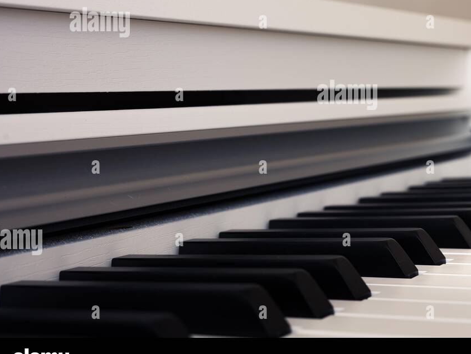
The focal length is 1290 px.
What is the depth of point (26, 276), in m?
0.357
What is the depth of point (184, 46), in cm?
42.2
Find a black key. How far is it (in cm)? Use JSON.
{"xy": [161, 297], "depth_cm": 34.3}
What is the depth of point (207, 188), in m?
0.435
